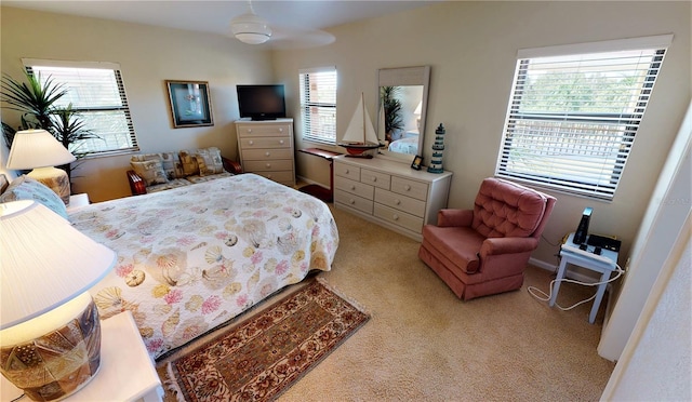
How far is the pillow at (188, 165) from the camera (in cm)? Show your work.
Opposite edges: (185, 150), (190, 176)
Real size: about 36.3 cm
Size in pixels = sqrt((190 - 185)^2 + (176 - 150)^2) = 26 px
Focal length: about 280 px
Depth = focal length * real size / size in pixels = 280 * 36.3 / 26 = 390.9 cm
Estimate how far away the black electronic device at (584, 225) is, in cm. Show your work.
Opposite edges: (589, 207), (578, 244)
Real size: about 29.2 cm
Size in pixels = sqrt((589 - 578)^2 + (244 - 207)^2) = 39 px
Depth = focal length * real size / size in pixels = 280 * 29.2 / 39 = 209.6 cm
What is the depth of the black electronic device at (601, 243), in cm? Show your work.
Opposite edges: (587, 239), (620, 246)
Real size: about 25.7 cm
Size in pixels = sqrt((620 - 587)^2 + (246 - 239)^2) = 34 px
Depth = focal length * real size / size in pixels = 280 * 25.7 / 34 = 211.6 cm
